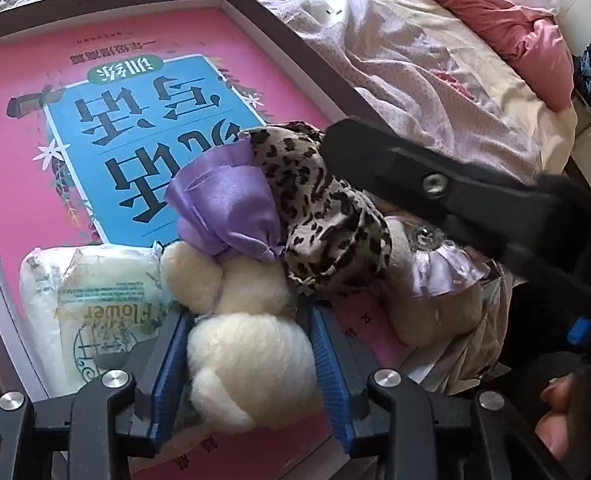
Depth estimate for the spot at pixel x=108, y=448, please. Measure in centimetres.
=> about 5.2cm
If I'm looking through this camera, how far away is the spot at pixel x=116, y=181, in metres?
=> about 0.152m
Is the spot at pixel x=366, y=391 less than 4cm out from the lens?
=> no
